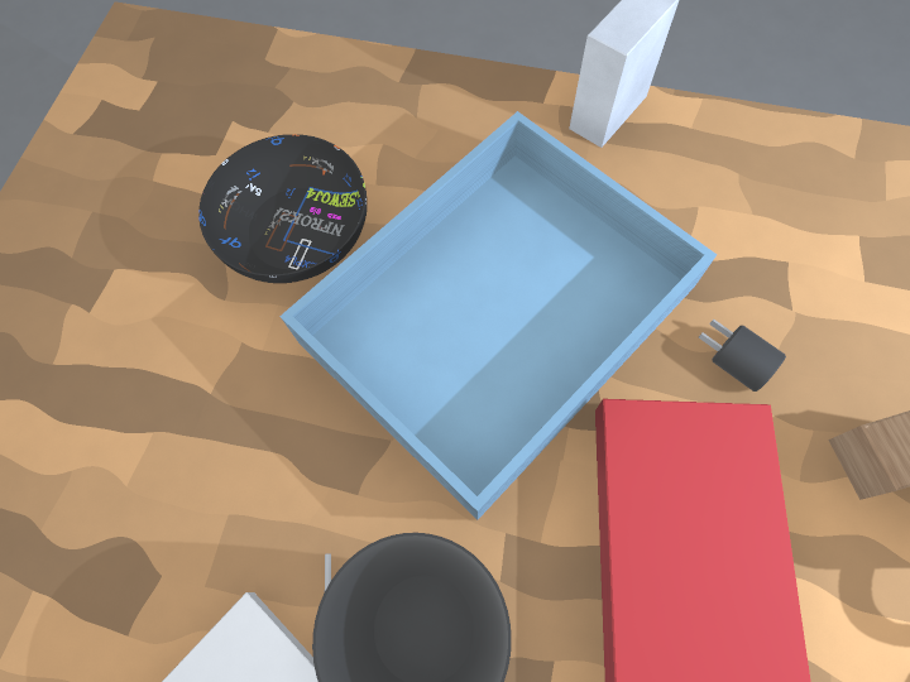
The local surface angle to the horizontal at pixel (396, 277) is 0 degrees.
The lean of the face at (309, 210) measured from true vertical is 90 degrees.
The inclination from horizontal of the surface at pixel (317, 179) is 35 degrees.
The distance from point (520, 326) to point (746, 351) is 14 centimetres.
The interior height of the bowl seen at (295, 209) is 3 centimetres.
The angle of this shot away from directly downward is 22 degrees.
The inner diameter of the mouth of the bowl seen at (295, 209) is 11 centimetres.
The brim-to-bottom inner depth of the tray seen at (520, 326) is 4 centimetres.
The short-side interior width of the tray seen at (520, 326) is 16 centimetres.
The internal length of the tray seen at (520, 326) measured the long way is 21 centimetres.
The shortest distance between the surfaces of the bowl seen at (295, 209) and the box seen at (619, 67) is 17 centimetres.
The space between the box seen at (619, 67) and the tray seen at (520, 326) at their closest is 5 centimetres.
